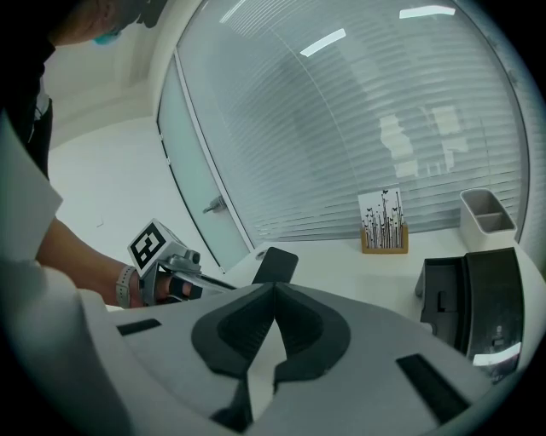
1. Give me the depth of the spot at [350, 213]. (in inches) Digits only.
13.0
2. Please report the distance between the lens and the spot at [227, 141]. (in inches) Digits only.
18.8
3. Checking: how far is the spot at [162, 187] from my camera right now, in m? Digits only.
1.069
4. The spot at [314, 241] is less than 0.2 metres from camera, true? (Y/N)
N
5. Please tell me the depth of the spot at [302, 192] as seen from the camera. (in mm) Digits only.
391
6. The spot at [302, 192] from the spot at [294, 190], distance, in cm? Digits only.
2.6
